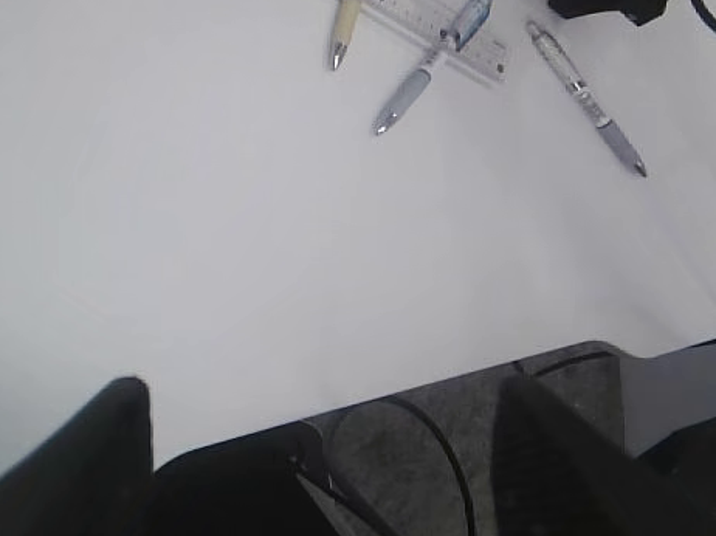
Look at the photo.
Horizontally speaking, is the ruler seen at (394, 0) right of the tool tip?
Yes
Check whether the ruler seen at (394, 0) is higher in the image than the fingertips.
Yes
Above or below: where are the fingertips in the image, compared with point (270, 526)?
Above
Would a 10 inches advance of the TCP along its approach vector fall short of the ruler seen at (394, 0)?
Yes
